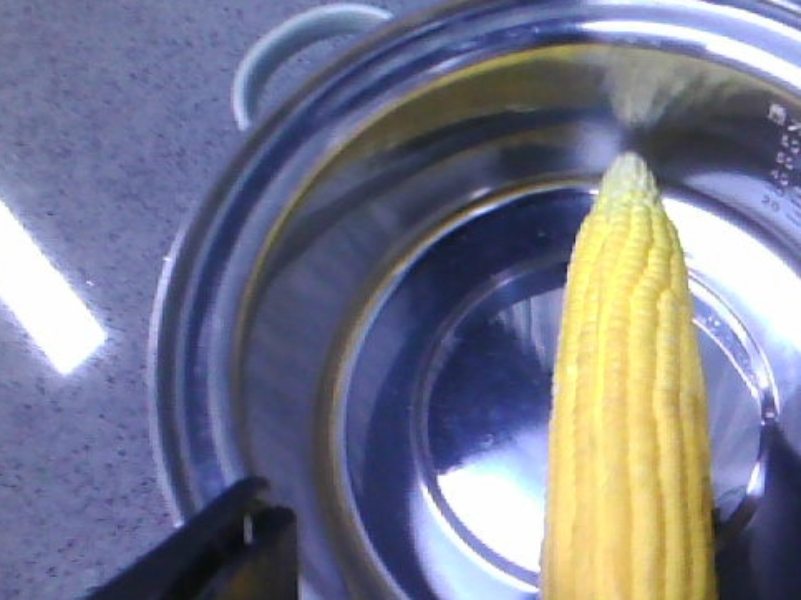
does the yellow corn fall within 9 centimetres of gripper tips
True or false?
false
